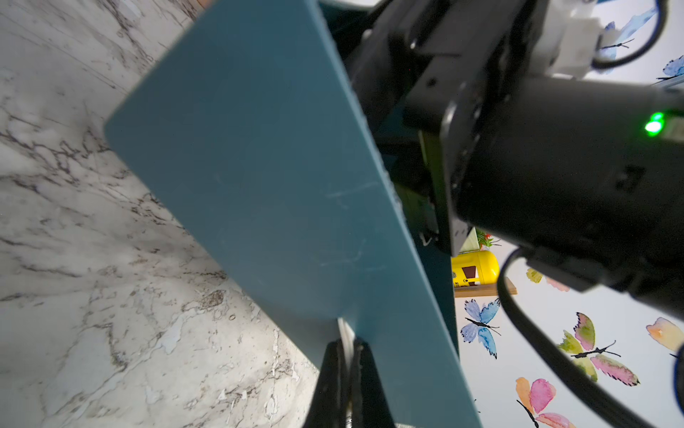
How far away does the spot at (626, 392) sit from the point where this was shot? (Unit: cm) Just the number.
49.5

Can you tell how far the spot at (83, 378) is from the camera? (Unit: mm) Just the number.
104

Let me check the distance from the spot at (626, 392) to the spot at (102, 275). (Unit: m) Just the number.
0.857

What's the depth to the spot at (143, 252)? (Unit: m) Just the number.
0.132

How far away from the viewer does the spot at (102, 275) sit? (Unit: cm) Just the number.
11.6

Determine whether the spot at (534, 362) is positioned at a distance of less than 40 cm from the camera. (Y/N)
N

